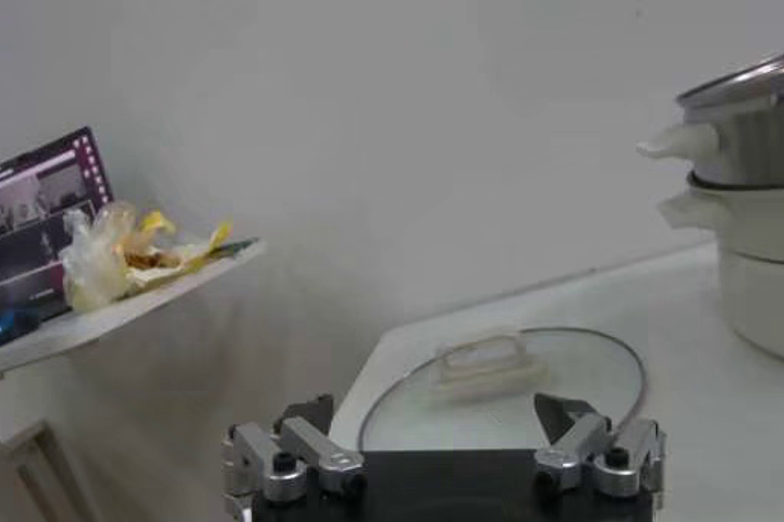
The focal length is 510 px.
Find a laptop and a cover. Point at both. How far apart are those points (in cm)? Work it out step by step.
Laptop: at (22, 222), depth ≈ 86.8 cm
Cover: at (502, 382), depth ≈ 49.6 cm
Gap across the image ≈ 79.0 cm
Depth gap = 86.8 − 49.6 = 37.2 cm
Straight-line distance = √(gap across the image² + depth gap²) = √(79.0² + 37.2²) = 87.3 cm
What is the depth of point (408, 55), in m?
0.723
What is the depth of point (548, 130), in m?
0.711
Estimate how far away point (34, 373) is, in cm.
111.2
